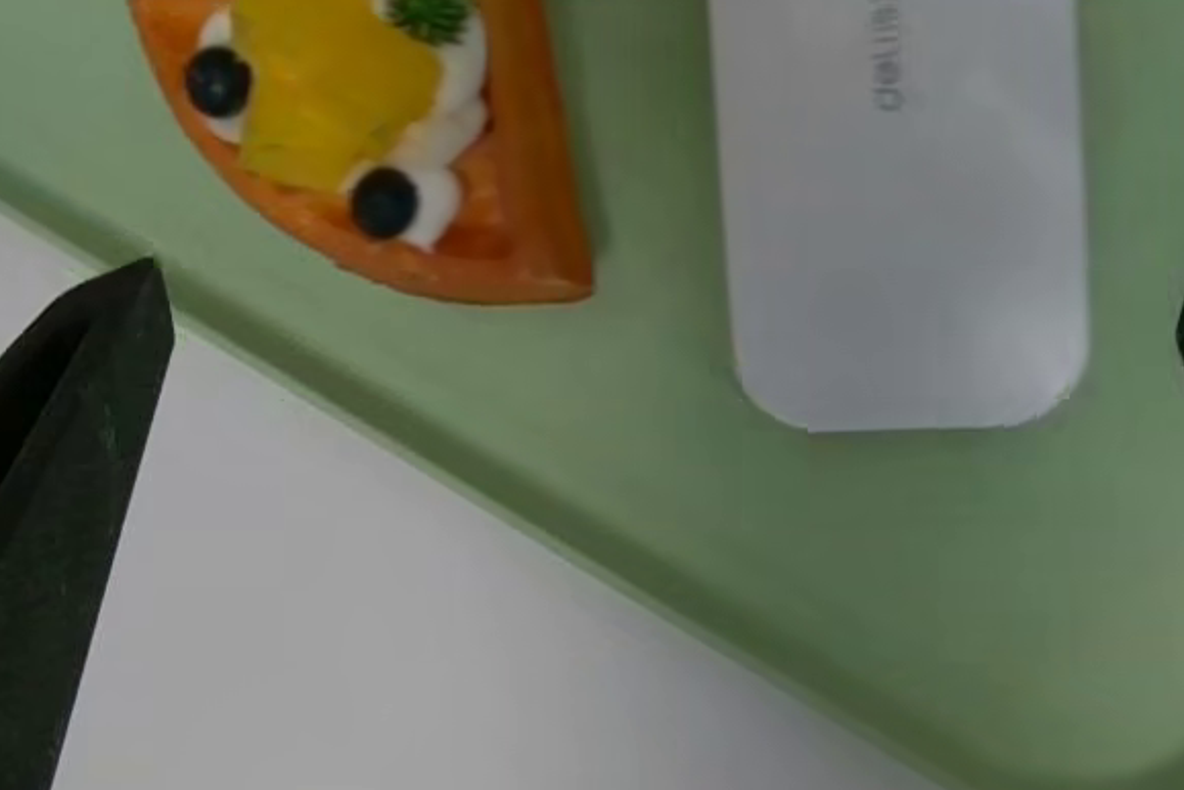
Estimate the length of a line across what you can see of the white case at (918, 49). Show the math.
Actual span ~ 6.1 cm
Edge pixels: (713, 61), (1077, 41)
Apparent span = sqrt((1077 - 713)**2 + (61 - 41)**2) = 365 px
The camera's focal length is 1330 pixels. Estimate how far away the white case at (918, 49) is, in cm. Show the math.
Depth = focal length * actual span / apparent span = 1330 * 6.1 / 365 = 22.2 cm
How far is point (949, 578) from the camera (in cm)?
25.9
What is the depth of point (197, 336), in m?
0.292
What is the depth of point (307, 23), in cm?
23.4
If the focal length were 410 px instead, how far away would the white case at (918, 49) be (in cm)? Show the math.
Depth = focal length * actual span / apparent span = 410 * 6.1 / 365 = 6.9 cm
